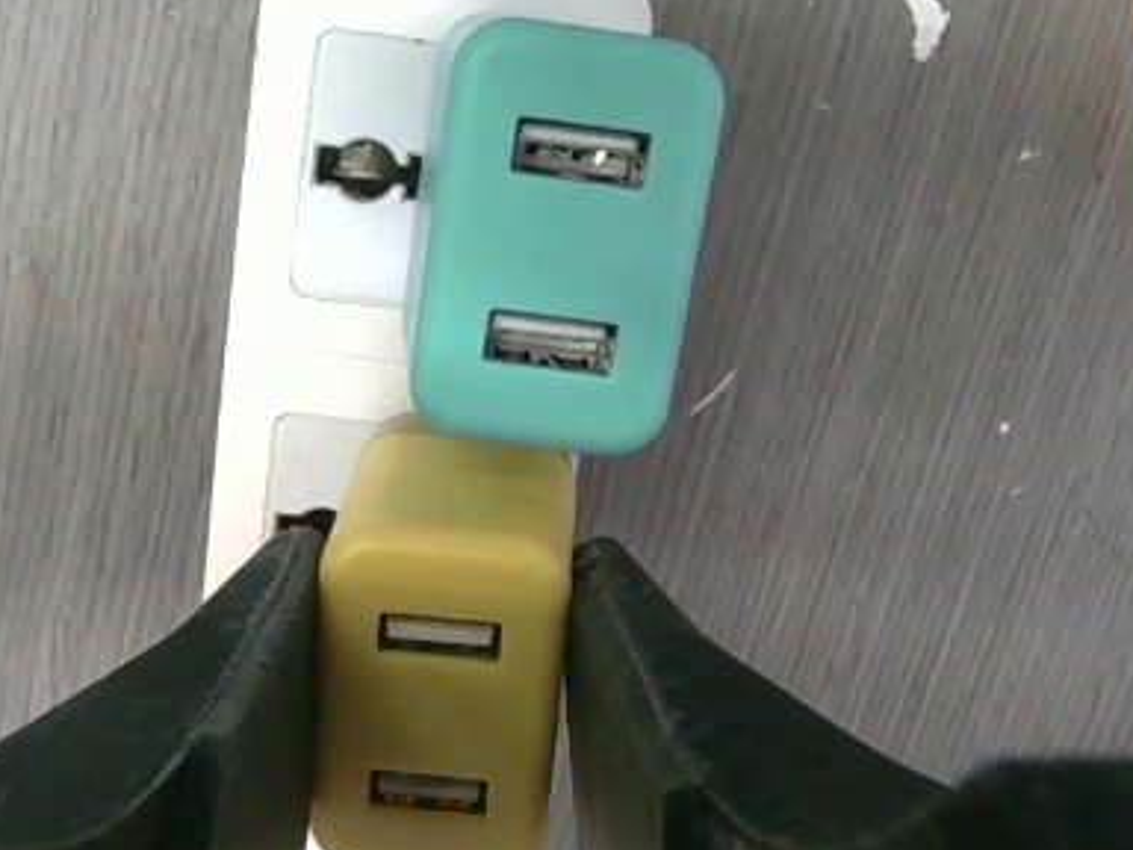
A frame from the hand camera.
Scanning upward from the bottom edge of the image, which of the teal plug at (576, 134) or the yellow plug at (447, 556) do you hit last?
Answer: the teal plug
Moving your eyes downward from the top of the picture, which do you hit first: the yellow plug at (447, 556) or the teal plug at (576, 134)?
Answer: the teal plug
